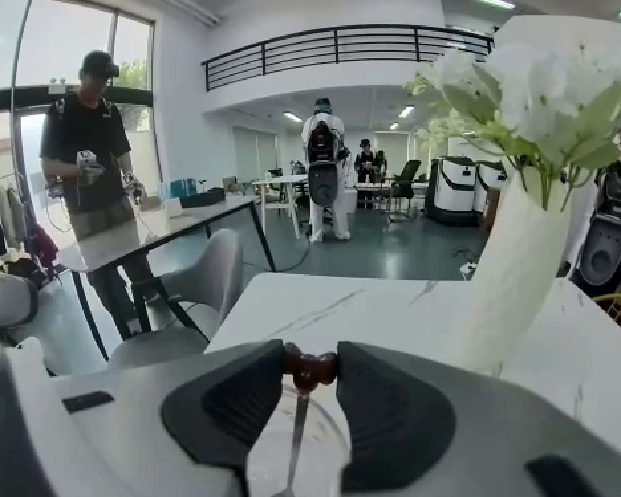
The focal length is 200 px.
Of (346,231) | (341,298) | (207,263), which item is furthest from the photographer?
(346,231)

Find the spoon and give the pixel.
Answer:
(293, 438)

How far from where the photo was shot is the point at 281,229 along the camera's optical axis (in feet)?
9.834

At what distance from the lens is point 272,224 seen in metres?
3.260

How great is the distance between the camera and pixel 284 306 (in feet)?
0.907

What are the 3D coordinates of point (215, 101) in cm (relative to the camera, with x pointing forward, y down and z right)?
(380.2, -347.7, -223.6)

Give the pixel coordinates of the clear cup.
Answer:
(332, 453)

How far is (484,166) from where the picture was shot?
7.970 feet

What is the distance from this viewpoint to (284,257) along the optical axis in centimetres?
215.0

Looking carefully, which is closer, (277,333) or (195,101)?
(277,333)

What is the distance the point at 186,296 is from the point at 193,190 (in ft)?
10.286

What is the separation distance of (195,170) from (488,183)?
5.908m

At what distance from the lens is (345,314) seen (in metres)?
0.262

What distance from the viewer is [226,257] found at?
1.470 feet

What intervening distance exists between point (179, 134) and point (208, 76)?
1.784 meters

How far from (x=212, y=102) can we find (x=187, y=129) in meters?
0.900

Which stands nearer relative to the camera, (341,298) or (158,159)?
(341,298)

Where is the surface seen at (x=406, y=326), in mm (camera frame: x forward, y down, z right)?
(239, 103, 126)

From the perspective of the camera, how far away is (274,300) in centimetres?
28.8
